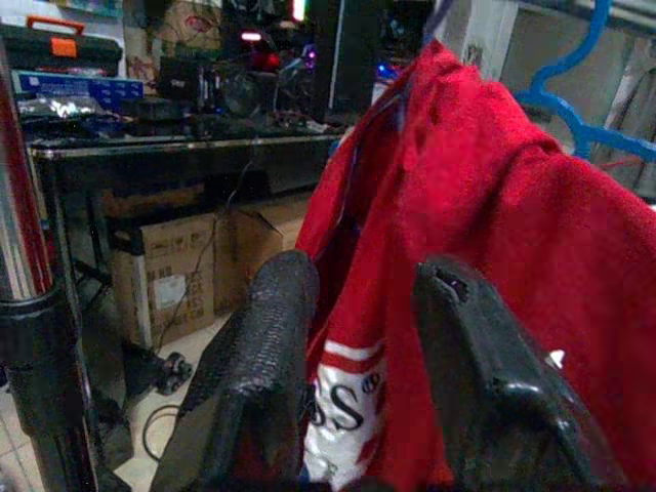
the surface at (162,381) distance from lens ... 101.0 centimeters
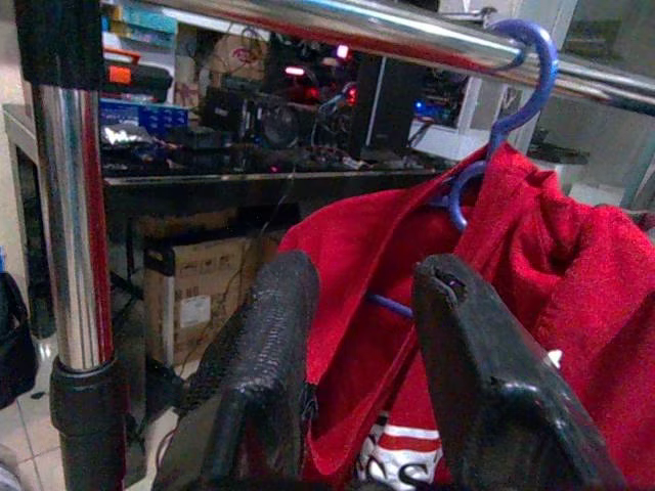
the surface at (39,451) distance from lens ... 89.1 centimeters
